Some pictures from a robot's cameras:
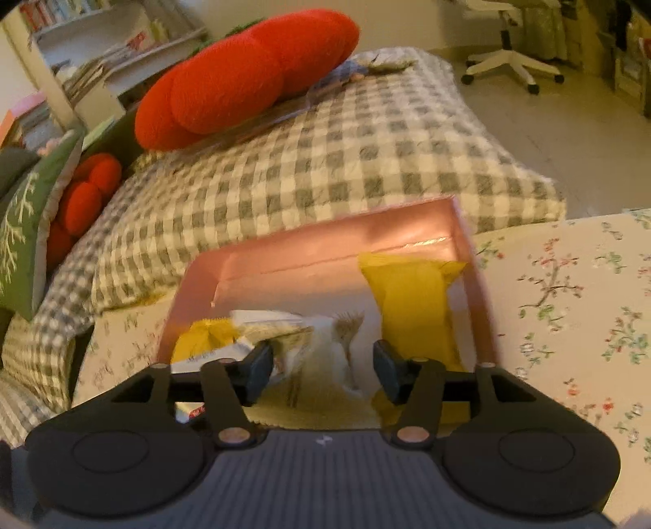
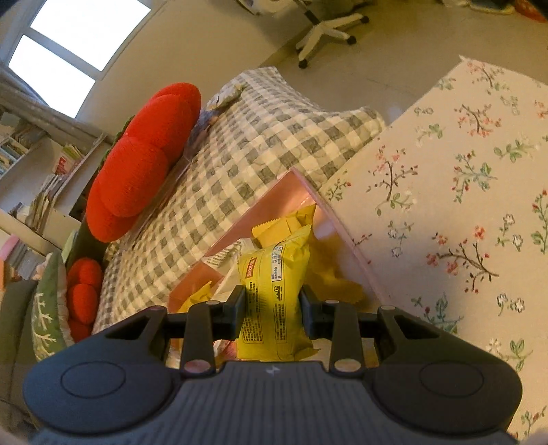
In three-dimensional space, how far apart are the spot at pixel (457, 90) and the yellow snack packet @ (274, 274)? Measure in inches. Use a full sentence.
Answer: In the real scene, the spot at pixel (457, 90) and the yellow snack packet @ (274, 274) are separated by 12 in, point to point.
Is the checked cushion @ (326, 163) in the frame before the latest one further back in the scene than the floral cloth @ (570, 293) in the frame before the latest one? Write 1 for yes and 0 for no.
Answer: 1
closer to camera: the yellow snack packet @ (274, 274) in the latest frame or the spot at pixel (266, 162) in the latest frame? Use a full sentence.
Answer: In the comparison between the yellow snack packet @ (274, 274) in the latest frame and the spot at pixel (266, 162) in the latest frame, the closer to the camera is the yellow snack packet @ (274, 274) in the latest frame.
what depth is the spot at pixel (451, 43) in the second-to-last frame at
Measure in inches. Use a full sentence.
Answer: From where the picture was taken, the spot at pixel (451, 43) in the second-to-last frame is about 53 in away.
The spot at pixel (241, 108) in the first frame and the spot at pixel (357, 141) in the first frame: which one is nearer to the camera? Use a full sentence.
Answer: In the comparison between the spot at pixel (241, 108) in the first frame and the spot at pixel (357, 141) in the first frame, the closer to the camera is the spot at pixel (357, 141) in the first frame.
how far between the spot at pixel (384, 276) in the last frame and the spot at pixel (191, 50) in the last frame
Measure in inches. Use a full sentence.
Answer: The spot at pixel (191, 50) in the last frame lies at a distance from the spot at pixel (384, 276) in the last frame of about 80 in.
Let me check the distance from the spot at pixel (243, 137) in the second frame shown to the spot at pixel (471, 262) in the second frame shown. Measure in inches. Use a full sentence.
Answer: Measured in 3D, the distance from the spot at pixel (243, 137) in the second frame shown to the spot at pixel (471, 262) in the second frame shown is 12 in.
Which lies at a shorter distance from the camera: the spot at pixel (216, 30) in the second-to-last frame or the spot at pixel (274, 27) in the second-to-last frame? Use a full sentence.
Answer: From the camera's viewpoint, the closer of the spot at pixel (216, 30) in the second-to-last frame and the spot at pixel (274, 27) in the second-to-last frame is the spot at pixel (274, 27) in the second-to-last frame.
